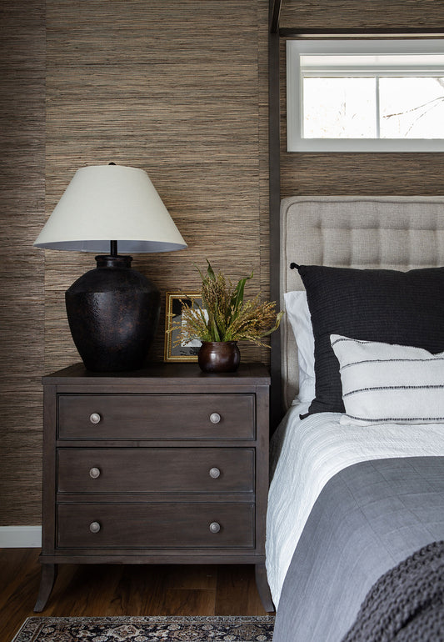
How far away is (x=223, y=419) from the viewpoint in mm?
1782

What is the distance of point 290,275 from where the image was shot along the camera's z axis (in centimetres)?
215

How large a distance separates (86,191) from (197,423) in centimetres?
90

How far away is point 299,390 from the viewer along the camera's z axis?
83.7 inches

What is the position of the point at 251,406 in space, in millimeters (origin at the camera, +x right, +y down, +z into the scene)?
(101, 287, 1780)

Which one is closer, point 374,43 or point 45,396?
point 45,396

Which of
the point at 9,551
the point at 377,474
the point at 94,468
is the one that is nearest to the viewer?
the point at 377,474

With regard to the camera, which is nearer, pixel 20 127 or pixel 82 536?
pixel 82 536

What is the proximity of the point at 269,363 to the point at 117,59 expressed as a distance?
1475mm

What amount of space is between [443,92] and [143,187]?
4.88 feet

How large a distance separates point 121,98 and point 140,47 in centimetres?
24

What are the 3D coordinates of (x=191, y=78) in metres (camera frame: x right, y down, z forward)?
(-0.13, -1.05, 2.30)

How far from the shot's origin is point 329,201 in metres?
2.17

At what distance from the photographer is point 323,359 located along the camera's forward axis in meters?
1.76

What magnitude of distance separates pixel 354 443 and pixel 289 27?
1.88 m

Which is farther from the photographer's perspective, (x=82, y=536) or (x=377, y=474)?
(x=82, y=536)

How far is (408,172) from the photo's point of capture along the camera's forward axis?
2326 millimetres

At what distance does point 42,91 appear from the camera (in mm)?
2305

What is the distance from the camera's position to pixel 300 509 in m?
1.39

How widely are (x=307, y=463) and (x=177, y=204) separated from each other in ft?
4.31

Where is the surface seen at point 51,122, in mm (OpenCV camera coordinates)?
(-740, -861, 2295)

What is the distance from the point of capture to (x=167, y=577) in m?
1.98

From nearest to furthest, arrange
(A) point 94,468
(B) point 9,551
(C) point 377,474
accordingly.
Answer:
(C) point 377,474 < (A) point 94,468 < (B) point 9,551
